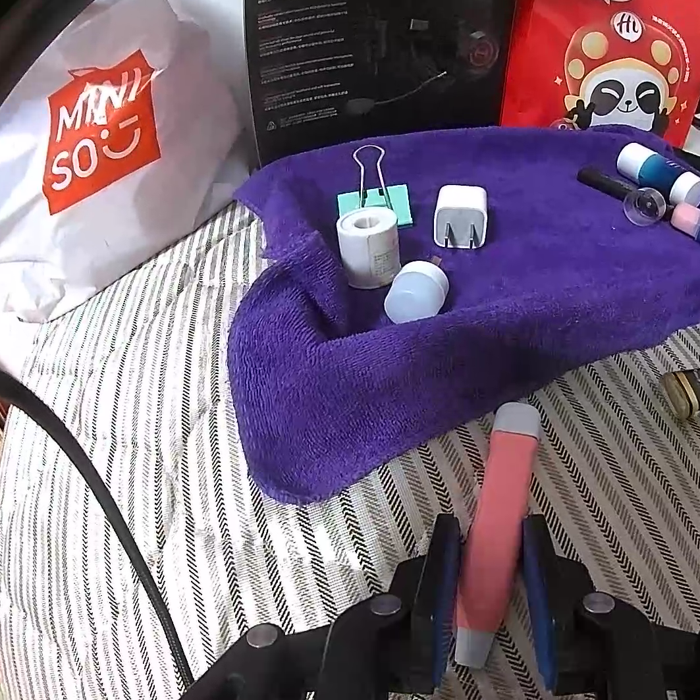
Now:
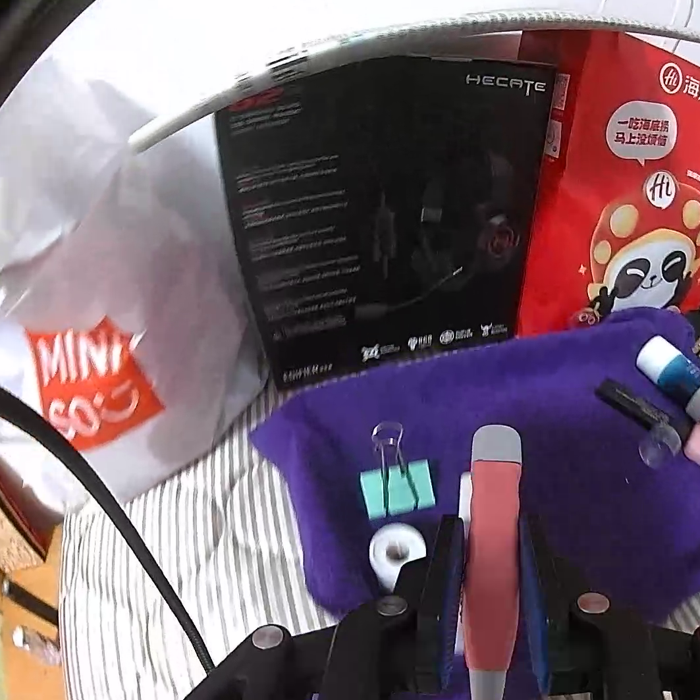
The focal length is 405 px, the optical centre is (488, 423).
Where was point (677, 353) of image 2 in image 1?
[655, 154]
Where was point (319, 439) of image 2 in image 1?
[301, 179]
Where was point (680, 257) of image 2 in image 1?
[653, 89]
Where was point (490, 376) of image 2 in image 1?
[471, 152]
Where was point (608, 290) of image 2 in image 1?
[584, 103]
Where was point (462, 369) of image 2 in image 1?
[446, 145]
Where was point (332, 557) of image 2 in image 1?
[296, 231]
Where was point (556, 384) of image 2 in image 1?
[537, 169]
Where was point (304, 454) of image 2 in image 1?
[285, 184]
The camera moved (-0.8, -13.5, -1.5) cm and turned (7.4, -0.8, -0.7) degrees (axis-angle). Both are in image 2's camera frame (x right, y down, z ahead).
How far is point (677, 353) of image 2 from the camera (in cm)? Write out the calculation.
In image 1: (655, 154)
Lens distortion: too large to triangulate
Depth ~ 30.8 cm
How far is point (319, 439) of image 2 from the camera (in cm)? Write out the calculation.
In image 1: (301, 179)
Lens distortion: too large to triangulate
Depth ~ 23.0 cm
